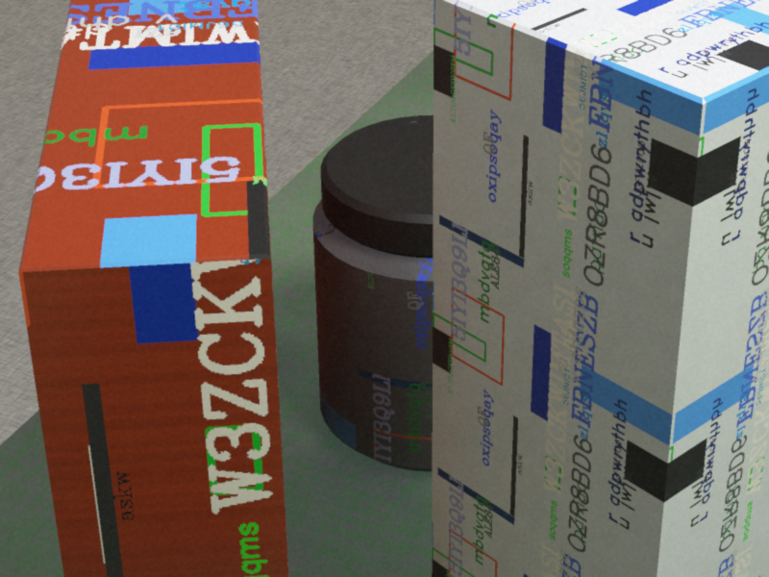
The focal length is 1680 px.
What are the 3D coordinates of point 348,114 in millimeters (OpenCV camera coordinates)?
(-47, -226, 2185)

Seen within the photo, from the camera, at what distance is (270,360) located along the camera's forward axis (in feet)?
1.215

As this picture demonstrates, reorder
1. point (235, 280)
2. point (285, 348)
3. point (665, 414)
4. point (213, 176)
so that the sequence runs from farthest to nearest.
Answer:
point (285, 348) → point (213, 176) → point (235, 280) → point (665, 414)

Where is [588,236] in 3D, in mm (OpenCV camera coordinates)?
(41, -10, 334)

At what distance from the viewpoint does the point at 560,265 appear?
13.53 inches

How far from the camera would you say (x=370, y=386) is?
0.530m

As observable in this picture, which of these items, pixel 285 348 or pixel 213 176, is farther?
pixel 285 348

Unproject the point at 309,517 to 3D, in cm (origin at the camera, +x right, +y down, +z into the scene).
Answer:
(-2.4, 7.2, 53.0)

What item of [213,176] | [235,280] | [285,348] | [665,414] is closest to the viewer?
[665,414]

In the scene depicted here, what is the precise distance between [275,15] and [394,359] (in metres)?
1.997

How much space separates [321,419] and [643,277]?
0.262 meters

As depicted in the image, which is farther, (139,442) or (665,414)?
(139,442)

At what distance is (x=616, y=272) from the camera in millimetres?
332

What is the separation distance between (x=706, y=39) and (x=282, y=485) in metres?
0.143

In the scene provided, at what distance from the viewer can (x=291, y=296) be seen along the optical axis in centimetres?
64.1

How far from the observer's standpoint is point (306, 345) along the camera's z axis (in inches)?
24.11

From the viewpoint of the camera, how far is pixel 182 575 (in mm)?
401

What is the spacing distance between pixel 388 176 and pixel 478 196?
0.163m

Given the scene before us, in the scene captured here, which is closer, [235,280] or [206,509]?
[235,280]

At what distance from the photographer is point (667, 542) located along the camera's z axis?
35.5 centimetres

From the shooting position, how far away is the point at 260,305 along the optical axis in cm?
36.3

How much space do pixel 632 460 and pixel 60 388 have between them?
0.125 m

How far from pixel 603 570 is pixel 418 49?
6.649 ft
